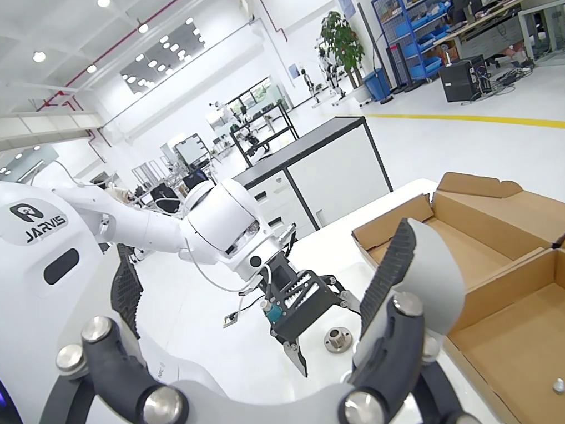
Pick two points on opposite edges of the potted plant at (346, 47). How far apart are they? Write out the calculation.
Actual size: about 43.8 cm
Edges: (335, 55), (358, 40)
Apparent size = sqrt((358 - 335)^2 + (55 - 40)^2) = 27 px
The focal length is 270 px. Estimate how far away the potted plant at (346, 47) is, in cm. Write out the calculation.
Depth = focal length * actual size / apparent size = 270 * 43.8 / 27 = 438.0 cm
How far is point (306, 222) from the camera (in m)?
1.157
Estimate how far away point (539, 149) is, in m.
1.677
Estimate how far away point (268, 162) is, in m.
1.260
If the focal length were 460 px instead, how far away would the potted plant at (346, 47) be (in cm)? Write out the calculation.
Depth = focal length * actual size / apparent size = 460 * 43.8 / 27 = 746.2 cm
